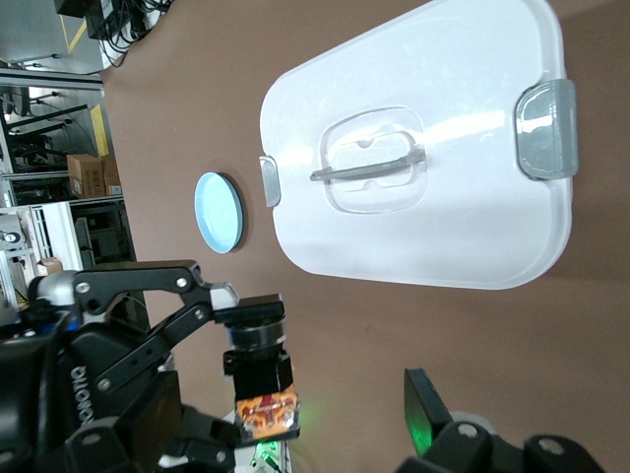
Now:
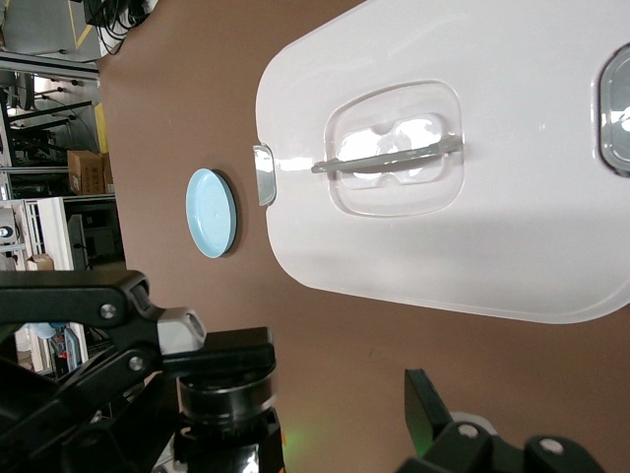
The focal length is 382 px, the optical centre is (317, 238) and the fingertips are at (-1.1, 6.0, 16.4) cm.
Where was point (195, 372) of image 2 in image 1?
[235, 320]
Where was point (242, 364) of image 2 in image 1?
[264, 313]
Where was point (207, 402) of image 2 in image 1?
[243, 336]
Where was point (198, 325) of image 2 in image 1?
[234, 293]
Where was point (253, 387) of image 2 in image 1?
[271, 327]
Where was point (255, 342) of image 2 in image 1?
[271, 300]
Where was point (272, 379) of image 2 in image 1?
[283, 324]
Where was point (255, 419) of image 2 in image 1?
[273, 348]
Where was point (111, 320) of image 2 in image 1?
[184, 288]
